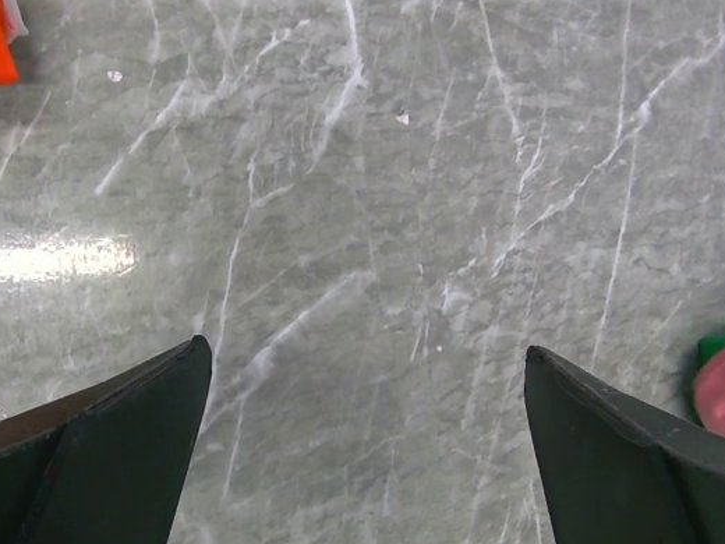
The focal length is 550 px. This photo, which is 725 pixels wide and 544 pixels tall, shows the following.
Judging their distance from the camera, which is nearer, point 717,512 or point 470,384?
point 717,512

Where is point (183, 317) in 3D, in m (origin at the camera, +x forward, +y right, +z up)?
(0.315, -0.102, -0.026)

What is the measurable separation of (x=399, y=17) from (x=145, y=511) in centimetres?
35.5

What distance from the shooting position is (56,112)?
0.30 metres

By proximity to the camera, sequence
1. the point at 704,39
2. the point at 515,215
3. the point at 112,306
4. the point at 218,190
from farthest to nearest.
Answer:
the point at 704,39, the point at 515,215, the point at 218,190, the point at 112,306

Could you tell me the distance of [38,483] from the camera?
78 mm

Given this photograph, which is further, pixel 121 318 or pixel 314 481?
pixel 314 481

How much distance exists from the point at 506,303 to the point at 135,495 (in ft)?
1.07

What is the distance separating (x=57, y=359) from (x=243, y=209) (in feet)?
0.42

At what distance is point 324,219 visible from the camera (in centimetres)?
35.0

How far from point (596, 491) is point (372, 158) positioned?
0.29m

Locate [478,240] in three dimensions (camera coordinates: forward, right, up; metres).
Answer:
(0.391, 0.084, 0.022)

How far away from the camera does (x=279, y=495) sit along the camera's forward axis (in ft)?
1.08

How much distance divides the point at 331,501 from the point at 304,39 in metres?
0.29

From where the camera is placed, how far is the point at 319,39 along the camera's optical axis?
356mm

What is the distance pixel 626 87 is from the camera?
1.494 feet

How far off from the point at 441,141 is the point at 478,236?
0.236 feet

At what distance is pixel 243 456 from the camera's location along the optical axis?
32.2 centimetres

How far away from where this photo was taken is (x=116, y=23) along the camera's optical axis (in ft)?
1.02

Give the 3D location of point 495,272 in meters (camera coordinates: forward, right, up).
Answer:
(0.395, 0.097, -0.001)

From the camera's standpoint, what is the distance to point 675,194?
0.47 meters

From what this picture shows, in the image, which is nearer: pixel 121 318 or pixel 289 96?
pixel 121 318

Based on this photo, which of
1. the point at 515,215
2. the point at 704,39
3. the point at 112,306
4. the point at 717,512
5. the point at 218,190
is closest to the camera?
the point at 717,512
